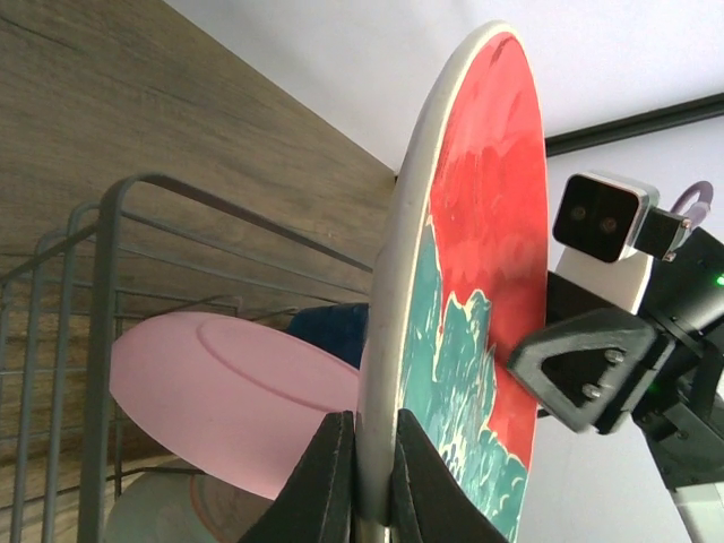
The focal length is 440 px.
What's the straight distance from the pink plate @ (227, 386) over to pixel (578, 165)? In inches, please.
30.5 in.
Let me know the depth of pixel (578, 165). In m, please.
0.789 m.
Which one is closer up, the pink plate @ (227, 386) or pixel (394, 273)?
Pixel (394, 273).
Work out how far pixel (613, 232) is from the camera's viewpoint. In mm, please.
235 mm.
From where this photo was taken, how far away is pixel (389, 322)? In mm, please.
76 mm.
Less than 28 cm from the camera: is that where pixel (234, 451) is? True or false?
True.
